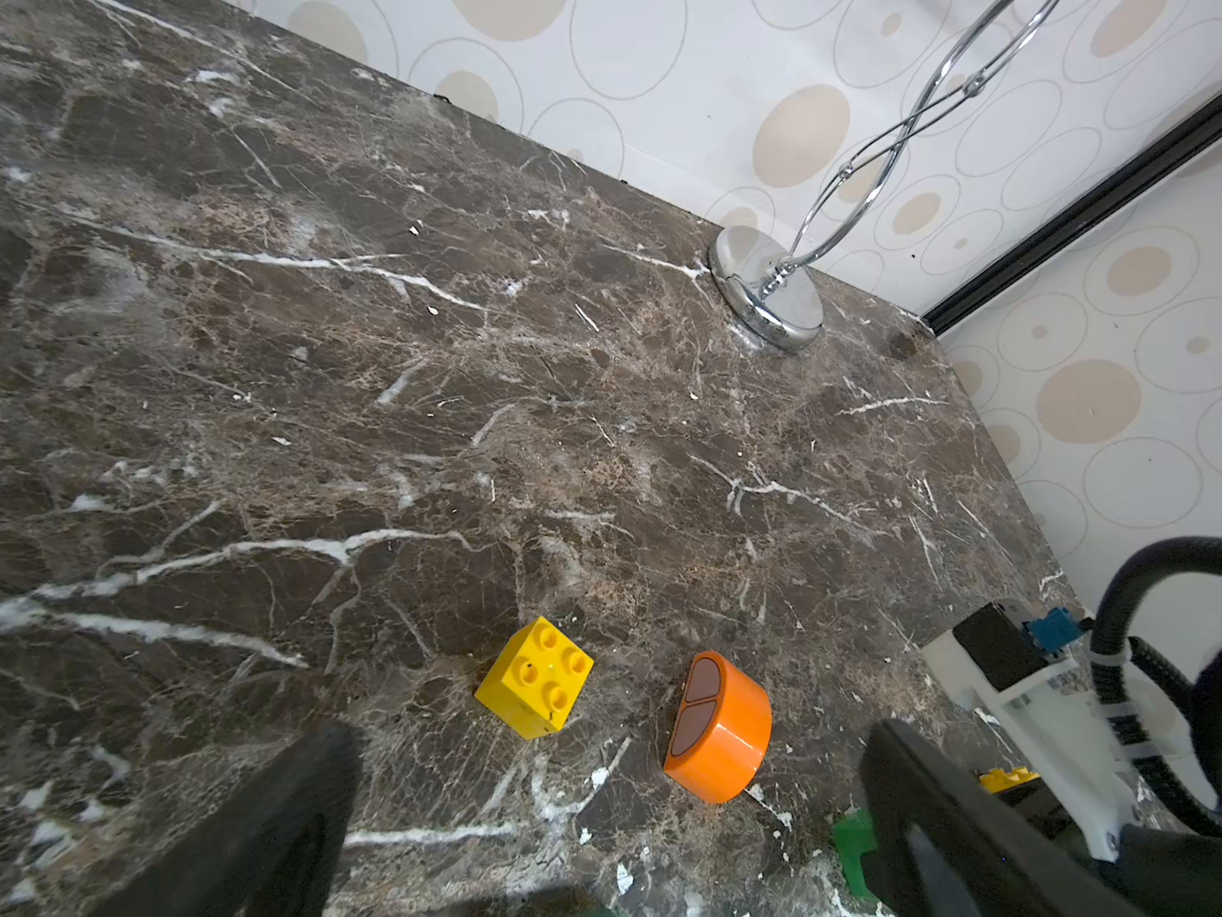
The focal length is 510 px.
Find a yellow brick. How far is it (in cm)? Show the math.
Position in the image: (533, 682)
Edge pixels: (505, 720), (571, 641)
Apparent size = sqrt((571 - 505)**2 + (720 - 641)**2) = 103 px
True size ~ 4.2 cm
Depth = focal length * true size / apparent size = 510 * 4.2 / 103 = 20.8 cm
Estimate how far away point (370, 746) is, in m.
0.21
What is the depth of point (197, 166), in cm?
28.5
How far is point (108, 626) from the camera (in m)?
0.18
